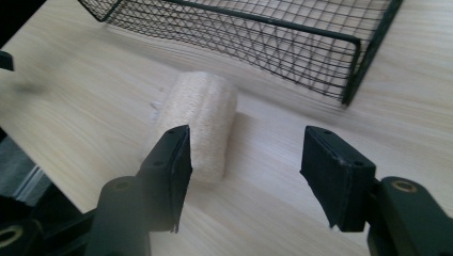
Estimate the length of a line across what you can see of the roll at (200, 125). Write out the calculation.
Actual size ≈ 5.5 cm
Edges: (160, 110), (228, 136)
Size in the image = √((228 - 160)² + (136 - 110)²) = 73 px
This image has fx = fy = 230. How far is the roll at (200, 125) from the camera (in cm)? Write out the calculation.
Depth = focal length × actual size / size in the image = 230 × 5.5 / 73 = 17.3 cm
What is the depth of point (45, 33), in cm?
41.1
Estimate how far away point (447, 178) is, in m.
0.16
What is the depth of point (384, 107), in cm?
18.6
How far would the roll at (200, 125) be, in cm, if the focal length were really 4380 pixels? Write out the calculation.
Depth = focal length × actual size / size in the image = 4380 × 5.5 / 73 = 330.0 cm
